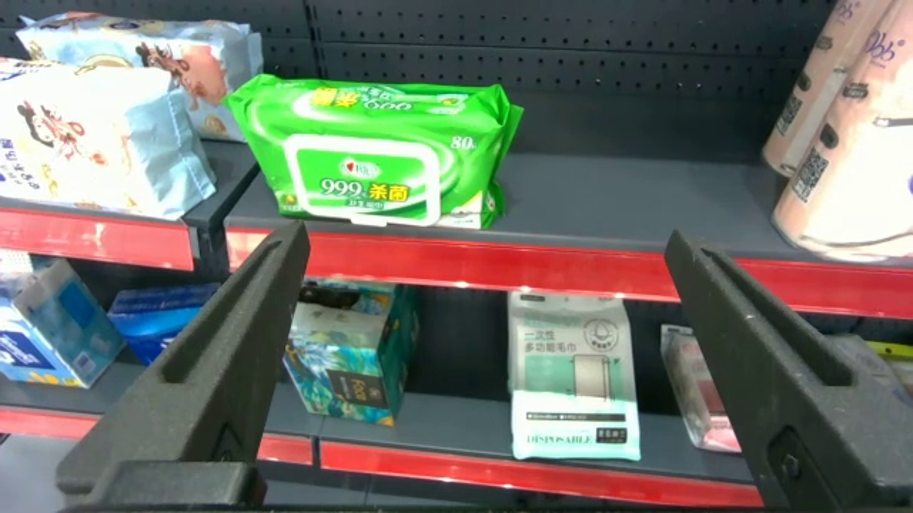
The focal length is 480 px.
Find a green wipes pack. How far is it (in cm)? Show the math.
Location: (380, 150)
Edge pixels: (368, 222), (374, 83)
Size in the image = √((374 − 368)² + (222 − 83)²) = 139 px
Physical size ≈ 10.4 cm
Distance from the camera = focal length × physical size / size in the image = 480 × 10.4 / 139 = 35.9 cm
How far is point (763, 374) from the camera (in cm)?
8.8
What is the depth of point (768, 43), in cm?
52.7
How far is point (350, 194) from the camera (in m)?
0.357
